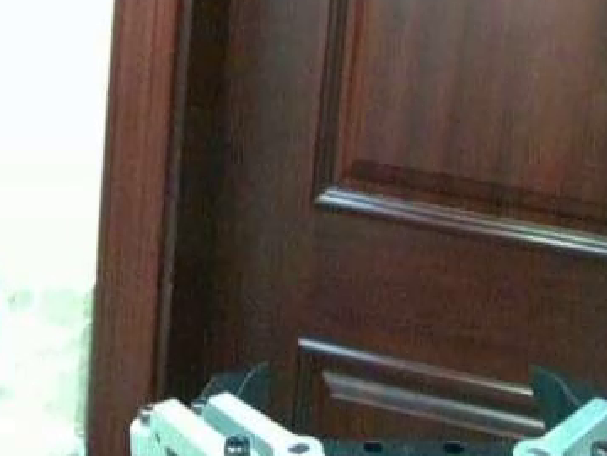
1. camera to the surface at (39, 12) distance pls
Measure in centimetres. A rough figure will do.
Roughly 60 centimetres.
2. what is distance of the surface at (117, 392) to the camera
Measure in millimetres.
Roughly 575 millimetres.
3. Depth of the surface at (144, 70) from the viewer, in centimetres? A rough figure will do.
Roughly 55 centimetres.
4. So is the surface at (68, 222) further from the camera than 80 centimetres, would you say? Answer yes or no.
No.
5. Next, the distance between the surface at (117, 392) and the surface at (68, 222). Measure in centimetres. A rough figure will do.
Roughly 14 centimetres.
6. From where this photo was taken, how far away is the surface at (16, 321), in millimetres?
Roughly 601 millimetres.
